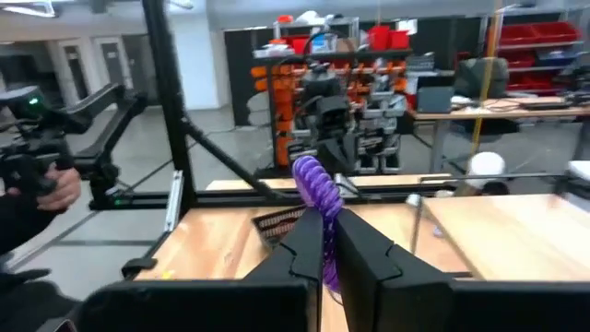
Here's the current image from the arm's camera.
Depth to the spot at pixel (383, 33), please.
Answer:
198.3 cm
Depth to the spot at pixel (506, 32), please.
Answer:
342.5 cm
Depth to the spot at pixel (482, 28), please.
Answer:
367.0 cm
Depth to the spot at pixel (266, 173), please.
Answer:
264.0 cm
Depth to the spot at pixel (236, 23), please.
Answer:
413.7 cm
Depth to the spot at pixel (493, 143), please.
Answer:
278.3 cm
